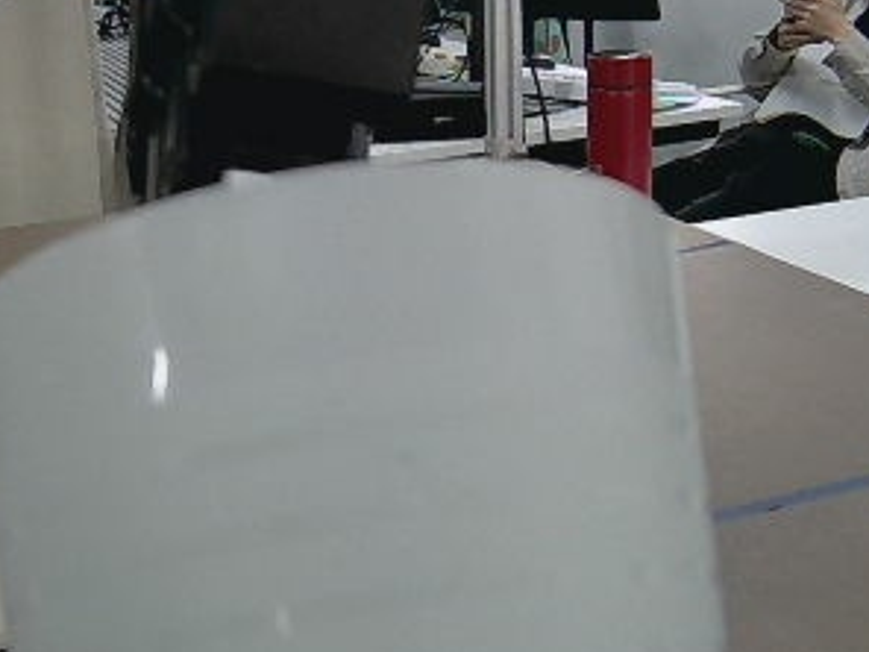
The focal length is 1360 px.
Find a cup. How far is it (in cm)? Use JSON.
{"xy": [377, 618], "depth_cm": 13.2}
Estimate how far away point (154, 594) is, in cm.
13.8
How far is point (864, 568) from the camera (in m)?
0.608
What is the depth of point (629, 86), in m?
1.304
